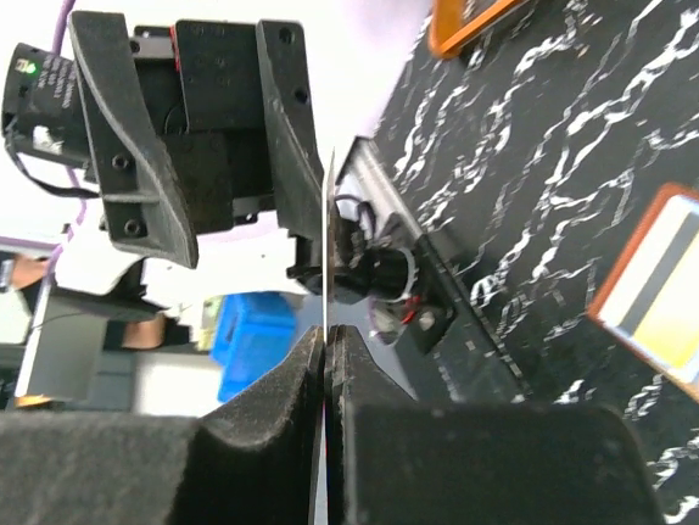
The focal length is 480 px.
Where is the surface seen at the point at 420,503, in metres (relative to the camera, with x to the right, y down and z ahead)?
(0.005, 0.017, 0.033)

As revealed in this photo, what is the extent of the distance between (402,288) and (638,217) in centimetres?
26.5

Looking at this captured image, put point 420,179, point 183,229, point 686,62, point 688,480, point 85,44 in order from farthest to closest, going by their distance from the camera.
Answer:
point 420,179
point 686,62
point 85,44
point 183,229
point 688,480

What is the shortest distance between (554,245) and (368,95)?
45.2cm

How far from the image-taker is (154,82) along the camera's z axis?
0.225 meters

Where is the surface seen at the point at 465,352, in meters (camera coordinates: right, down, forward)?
(0.115, 0.089, 0.471)

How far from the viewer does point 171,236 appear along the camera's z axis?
0.618 feet

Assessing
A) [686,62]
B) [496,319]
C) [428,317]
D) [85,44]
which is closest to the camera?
[85,44]

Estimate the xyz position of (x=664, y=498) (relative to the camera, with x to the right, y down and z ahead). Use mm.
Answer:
(20, 15, 30)

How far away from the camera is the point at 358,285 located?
506 mm

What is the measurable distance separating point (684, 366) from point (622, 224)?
109mm

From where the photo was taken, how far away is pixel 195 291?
55.7 centimetres

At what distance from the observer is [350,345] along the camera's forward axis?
119 mm

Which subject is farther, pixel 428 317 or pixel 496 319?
pixel 428 317

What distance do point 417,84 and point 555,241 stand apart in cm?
34.7

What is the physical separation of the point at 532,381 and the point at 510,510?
39.4 centimetres

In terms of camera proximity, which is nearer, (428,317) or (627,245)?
(627,245)

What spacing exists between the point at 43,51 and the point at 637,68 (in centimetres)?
39.2

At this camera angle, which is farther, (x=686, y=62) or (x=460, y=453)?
(x=686, y=62)

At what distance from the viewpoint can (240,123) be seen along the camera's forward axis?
242mm

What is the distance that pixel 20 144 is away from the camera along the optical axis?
275 mm

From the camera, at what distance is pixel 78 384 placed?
3.436ft

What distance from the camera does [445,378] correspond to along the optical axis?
0.492 meters
